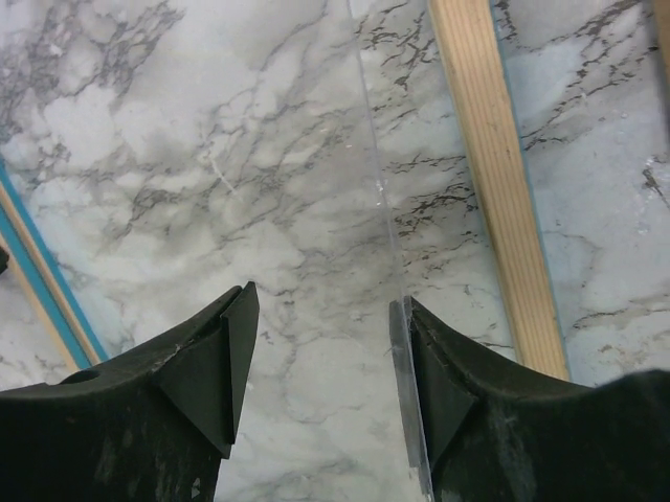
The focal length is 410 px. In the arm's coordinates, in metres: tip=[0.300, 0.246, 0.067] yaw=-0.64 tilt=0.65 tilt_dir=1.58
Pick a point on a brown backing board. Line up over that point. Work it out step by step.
Brown backing board: at (462, 21)
Where the gripper would land: (372, 258)
Error right in the image ≈ 0.035 m
Error up in the image ≈ 0.095 m
Image right, in the arm's axes = (cos(yaw), sin(yaw)) = (cos(-0.64), sin(-0.64)) = (0.802, -0.597)
Image up, in the arm's axes = (-sin(yaw), cos(yaw)) = (0.597, 0.802)
Move = error right · image right + error up · image up = 0.035 · (0.802, -0.597) + 0.095 · (0.597, 0.802) = (0.085, 0.055) m
New position = tip + move = (0.300, 0.246) + (0.085, 0.055) = (0.385, 0.301) m
Length of the move = √(0.085² + 0.055²) = 0.101 m
Lined up before the move (within 0.02 m)? 0.101 ≥ 0.02, so no
